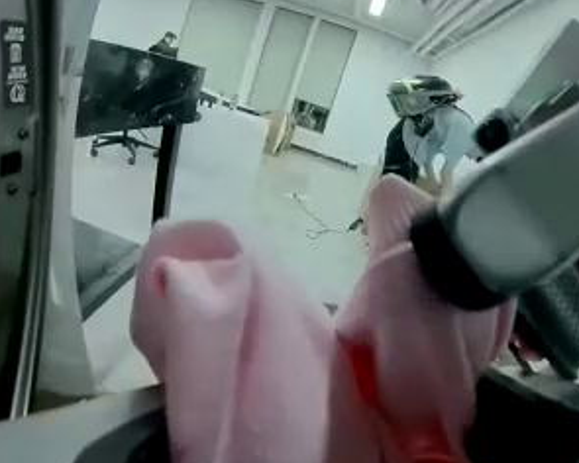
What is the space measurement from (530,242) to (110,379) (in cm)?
106.4

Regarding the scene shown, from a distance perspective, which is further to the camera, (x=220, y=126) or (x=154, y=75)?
(x=220, y=126)

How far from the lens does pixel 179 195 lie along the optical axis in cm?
224.7

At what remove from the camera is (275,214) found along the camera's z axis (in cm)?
235.5

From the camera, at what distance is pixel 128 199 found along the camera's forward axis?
196.9 centimetres

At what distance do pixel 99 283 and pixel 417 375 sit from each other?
0.790 meters

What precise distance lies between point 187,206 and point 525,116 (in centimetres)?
214.1

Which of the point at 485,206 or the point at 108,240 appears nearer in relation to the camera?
the point at 485,206

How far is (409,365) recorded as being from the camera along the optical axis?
0.074 metres

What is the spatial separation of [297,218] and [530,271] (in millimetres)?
2358

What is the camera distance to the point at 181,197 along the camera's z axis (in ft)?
7.274

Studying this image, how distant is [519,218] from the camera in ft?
0.130

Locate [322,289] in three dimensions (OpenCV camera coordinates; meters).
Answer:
(0.171, 0.311, 1.564)

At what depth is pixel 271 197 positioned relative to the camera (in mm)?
2724

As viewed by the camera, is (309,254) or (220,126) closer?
(309,254)

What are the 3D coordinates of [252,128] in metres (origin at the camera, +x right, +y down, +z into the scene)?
(-0.404, -1.052, 3.013)

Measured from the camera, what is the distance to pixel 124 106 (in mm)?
502
